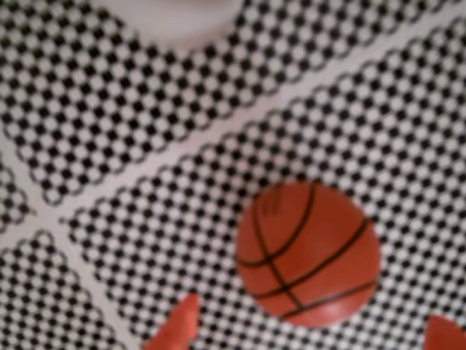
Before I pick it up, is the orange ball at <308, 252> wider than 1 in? yes
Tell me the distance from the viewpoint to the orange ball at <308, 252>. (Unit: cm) 8.2
